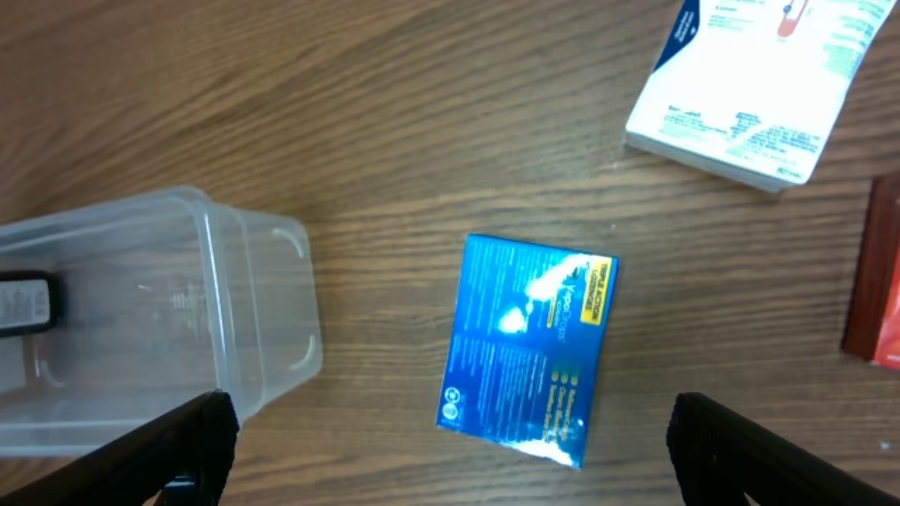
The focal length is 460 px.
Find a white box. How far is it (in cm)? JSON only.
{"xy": [736, 111], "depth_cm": 20.3}
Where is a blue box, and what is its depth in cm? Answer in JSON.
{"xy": [536, 288], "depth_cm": 24.1}
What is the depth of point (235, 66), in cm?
33.6
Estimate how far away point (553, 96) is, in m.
0.27
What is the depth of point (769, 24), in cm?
19.8
